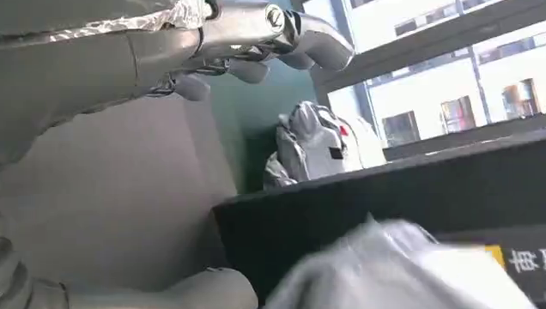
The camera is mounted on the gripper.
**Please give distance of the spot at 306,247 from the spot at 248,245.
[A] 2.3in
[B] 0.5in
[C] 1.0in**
[A] 2.3in

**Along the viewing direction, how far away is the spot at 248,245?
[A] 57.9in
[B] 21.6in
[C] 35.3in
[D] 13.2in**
[D] 13.2in

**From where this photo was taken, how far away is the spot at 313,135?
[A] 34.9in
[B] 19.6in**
[B] 19.6in

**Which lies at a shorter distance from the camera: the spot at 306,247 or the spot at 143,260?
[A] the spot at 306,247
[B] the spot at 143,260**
[B] the spot at 143,260

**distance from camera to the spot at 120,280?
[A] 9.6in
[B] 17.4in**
[A] 9.6in

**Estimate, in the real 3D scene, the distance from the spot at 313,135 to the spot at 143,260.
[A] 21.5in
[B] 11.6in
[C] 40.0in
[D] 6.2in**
[B] 11.6in

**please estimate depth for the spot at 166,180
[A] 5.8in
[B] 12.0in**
[B] 12.0in

